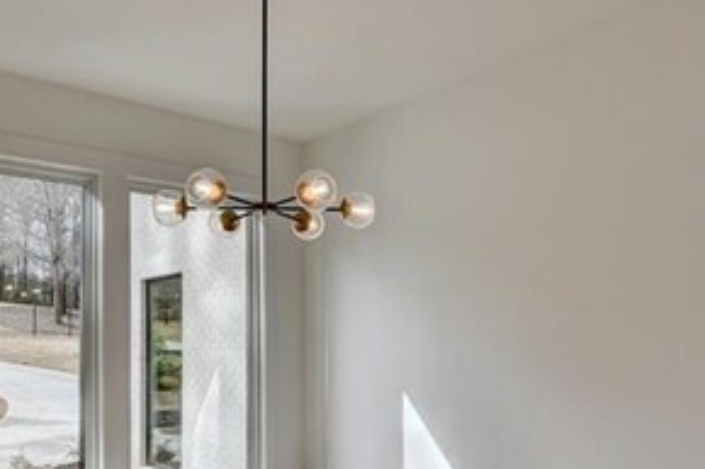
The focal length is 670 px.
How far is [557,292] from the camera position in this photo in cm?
372

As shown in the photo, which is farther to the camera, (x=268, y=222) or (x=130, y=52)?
(x=268, y=222)

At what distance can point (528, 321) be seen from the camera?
3.84 m

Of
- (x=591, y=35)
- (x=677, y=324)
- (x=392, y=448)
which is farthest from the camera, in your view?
(x=392, y=448)

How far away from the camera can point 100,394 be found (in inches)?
167

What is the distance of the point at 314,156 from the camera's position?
18.3 ft

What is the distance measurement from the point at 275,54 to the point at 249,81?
44 cm

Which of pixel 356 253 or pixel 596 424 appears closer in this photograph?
pixel 596 424

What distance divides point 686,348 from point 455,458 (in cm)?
159

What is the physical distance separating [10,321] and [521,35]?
3455 millimetres

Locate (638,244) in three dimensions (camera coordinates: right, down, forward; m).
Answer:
(1.43, 0.07, 3.42)

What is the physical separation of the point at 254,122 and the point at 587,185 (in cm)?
257

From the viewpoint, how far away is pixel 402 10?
3590 mm

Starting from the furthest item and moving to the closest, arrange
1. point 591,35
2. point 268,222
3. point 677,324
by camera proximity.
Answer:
1. point 268,222
2. point 591,35
3. point 677,324

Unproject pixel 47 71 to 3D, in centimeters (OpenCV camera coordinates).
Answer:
(-186, -96, 426)

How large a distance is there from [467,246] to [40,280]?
108 inches

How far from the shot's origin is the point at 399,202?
475 centimetres

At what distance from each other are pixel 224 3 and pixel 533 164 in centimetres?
187

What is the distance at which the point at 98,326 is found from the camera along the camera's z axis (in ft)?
14.2

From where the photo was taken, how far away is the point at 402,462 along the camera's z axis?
4470 mm

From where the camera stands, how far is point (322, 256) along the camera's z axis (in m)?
5.40

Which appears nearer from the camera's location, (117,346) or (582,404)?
(582,404)

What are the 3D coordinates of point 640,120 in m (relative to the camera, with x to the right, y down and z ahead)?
(1.43, -0.54, 3.51)
